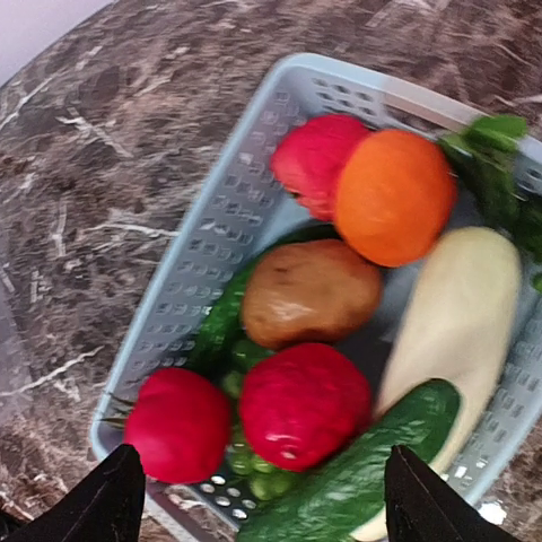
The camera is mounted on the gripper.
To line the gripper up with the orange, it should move 65 millimetres right and 49 millimetres up.
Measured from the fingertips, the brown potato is 131 millimetres away.
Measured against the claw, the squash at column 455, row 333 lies right.
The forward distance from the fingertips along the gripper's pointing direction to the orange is 116 millimetres.
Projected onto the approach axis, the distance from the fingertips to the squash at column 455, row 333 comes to 78 millimetres.
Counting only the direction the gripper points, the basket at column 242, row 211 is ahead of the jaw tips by 180 millimetres.
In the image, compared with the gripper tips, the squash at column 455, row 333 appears higher.
